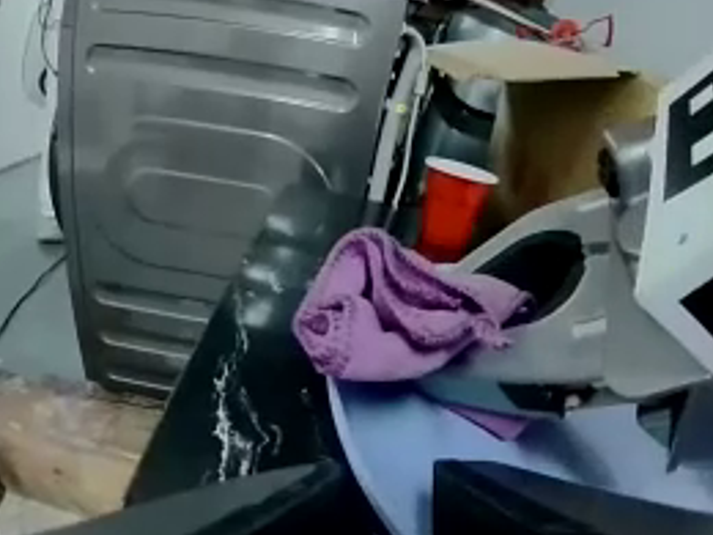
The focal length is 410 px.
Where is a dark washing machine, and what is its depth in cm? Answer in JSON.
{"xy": [207, 165], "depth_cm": 58.9}
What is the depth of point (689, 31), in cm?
111.8
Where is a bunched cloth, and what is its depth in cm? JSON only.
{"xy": [390, 300], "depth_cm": 13.5}
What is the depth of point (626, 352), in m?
0.103
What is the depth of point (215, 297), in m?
0.684
